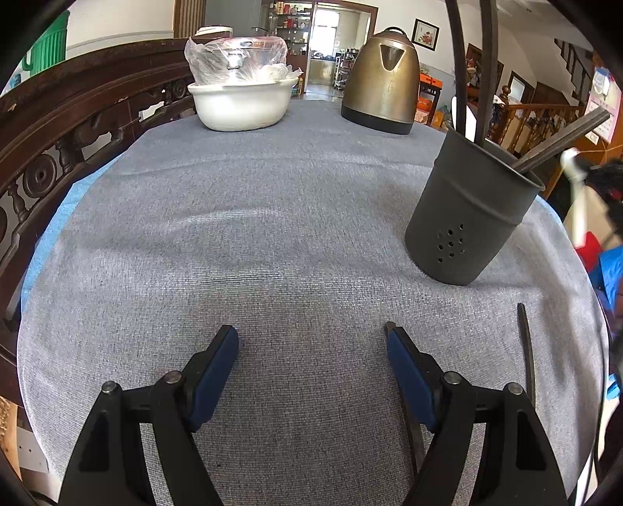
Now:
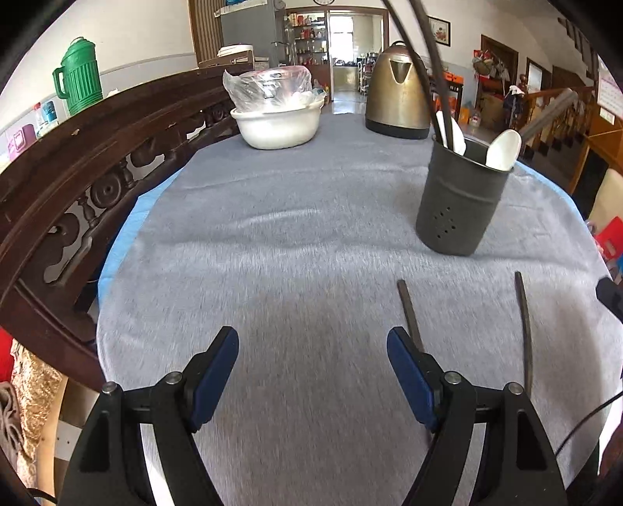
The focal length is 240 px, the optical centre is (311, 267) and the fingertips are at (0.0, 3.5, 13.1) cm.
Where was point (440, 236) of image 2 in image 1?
[443, 259]
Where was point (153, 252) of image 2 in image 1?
[72, 258]
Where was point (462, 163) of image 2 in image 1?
[485, 164]
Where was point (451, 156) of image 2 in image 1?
[475, 154]
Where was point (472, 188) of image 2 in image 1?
[491, 200]
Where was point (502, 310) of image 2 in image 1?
[506, 355]
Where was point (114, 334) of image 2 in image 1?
[31, 370]
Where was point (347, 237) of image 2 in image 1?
[314, 253]
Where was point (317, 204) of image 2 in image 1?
[275, 202]
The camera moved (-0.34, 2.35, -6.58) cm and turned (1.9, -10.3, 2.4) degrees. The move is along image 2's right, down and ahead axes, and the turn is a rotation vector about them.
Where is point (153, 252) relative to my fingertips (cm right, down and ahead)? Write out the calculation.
Same point in image 1: (72, 258)
Lens distortion: too large to triangulate
Depth ≈ 23.1 cm
Right of the camera ≈ -18.1 cm
Down from the camera ≈ -1.8 cm
From the fingertips = (right, down, depth) - fingertips = (-18.1, -1.8, 23.1) - (0.0, 3.5, 13.1) = (-18.1, -5.3, 10.0) cm
Is that point where the fingertips would close? no
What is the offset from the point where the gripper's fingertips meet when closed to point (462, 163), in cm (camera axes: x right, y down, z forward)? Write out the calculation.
Same point in image 1: (485, 164)
Lens distortion: too large to triangulate
Depth ≈ 14.1 cm
Right of the camera ≈ 11.3 cm
Down from the camera ≈ -7.8 cm
From the fingertips = (right, down, depth) - fingertips = (11.3, -7.8, 14.1) - (0.0, 3.5, 13.1) = (11.3, -11.3, 1.0) cm
Is that point where the fingertips would close? no
